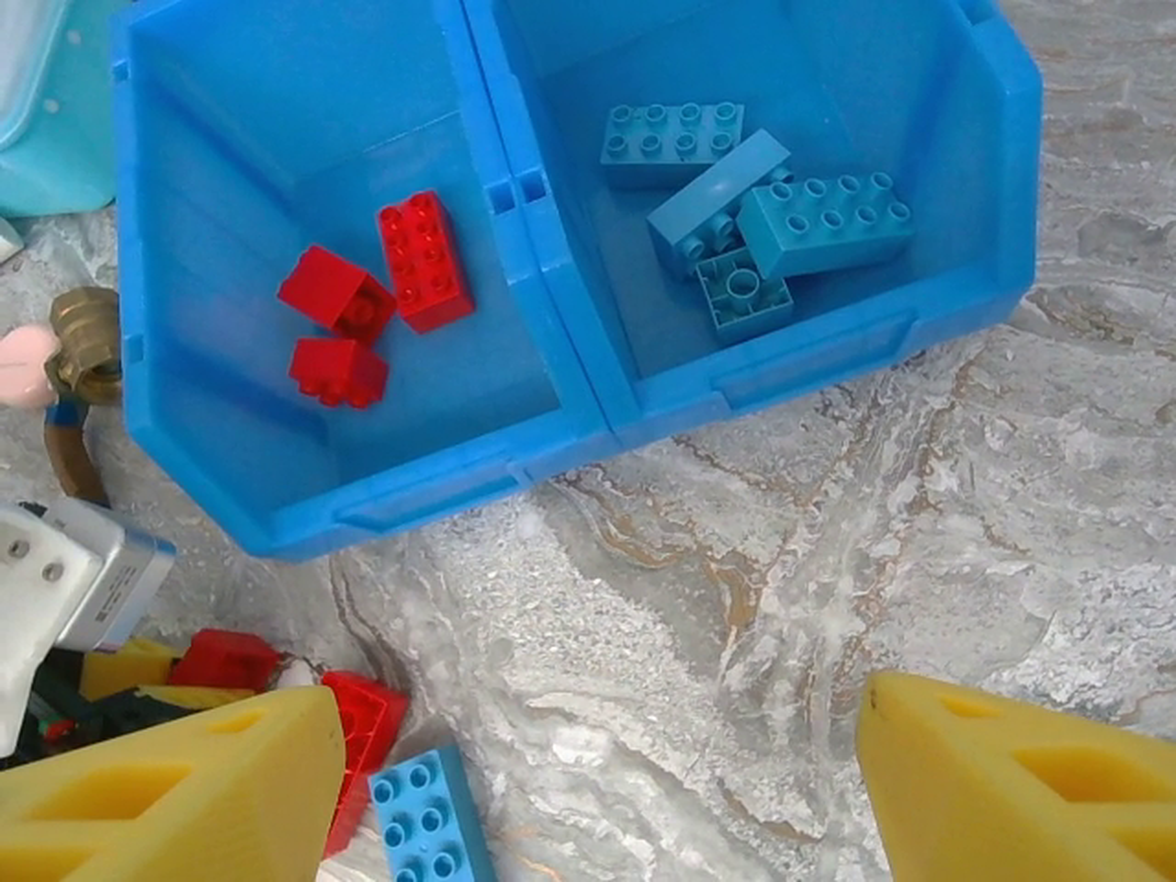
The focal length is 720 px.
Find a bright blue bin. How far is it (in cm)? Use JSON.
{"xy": [276, 120], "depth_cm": 36.4}
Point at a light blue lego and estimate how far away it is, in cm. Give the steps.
Pixel: (434, 840)
Edge pixels: (383, 839), (477, 811)
Span in pixels = sqrt((477 - 383)^2 + (839 - 811)^2) = 98 px
Real span ≈ 3.6 cm
Distance from the camera = focal length * real span / span in pixels = 720 * 3.6 / 98 = 26.4 cm
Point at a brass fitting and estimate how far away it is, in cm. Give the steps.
Pixel: (83, 368)
Edge pixels: (84, 287), (84, 401)
Span in pixels = 401 - 287 = 114 px
Real span ≈ 6.1 cm
Distance from the camera = focal length * real span / span in pixels = 720 * 6.1 / 114 = 38.5 cm
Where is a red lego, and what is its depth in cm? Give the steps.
Pixel: (414, 228)
Edge pixels: (392, 272), (455, 253)
Span in pixels = sqrt((455 - 392)^2 + (272 - 253)^2) = 66 px
Real span ≈ 3.2 cm
Distance from the camera = focal length * real span / span in pixels = 720 * 3.2 / 66 = 34.9 cm
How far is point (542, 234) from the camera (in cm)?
22.3
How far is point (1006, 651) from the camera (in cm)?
25.9
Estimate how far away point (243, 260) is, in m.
0.329
